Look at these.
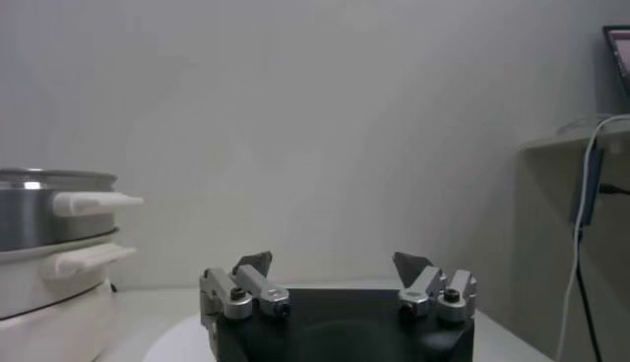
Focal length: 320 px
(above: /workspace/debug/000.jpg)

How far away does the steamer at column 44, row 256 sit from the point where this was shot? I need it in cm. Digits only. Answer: 30.6
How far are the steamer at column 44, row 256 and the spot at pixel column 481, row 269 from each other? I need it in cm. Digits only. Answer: 81.9
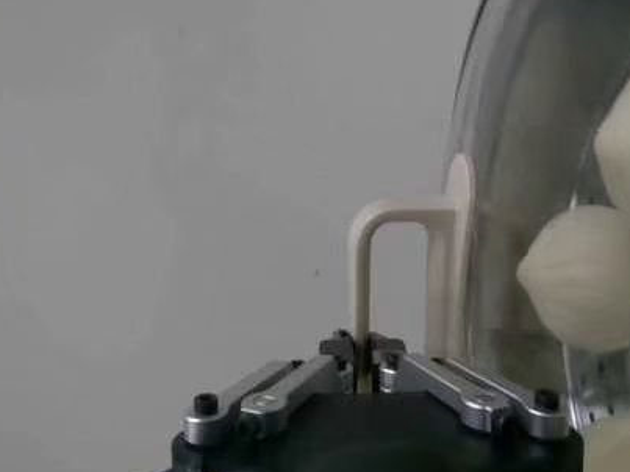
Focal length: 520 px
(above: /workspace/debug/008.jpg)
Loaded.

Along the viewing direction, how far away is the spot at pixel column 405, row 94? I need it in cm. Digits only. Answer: 47.6
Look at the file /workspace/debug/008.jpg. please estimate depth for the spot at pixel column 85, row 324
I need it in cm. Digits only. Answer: 53.8
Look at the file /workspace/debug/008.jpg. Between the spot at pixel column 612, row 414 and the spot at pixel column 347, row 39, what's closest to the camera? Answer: spot at pixel column 612, row 414
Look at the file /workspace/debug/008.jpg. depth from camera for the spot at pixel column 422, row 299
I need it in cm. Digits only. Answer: 51.6
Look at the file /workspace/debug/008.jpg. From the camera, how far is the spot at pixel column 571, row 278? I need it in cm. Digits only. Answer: 24.9
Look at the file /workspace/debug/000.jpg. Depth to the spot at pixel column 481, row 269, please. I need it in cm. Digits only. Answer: 77.4
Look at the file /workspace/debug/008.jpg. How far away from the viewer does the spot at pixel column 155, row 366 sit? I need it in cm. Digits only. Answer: 54.8
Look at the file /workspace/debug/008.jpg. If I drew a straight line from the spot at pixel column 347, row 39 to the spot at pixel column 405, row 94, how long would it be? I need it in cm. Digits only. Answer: 7.3
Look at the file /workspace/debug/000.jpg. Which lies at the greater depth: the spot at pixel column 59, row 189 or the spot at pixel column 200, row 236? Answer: spot at pixel column 200, row 236
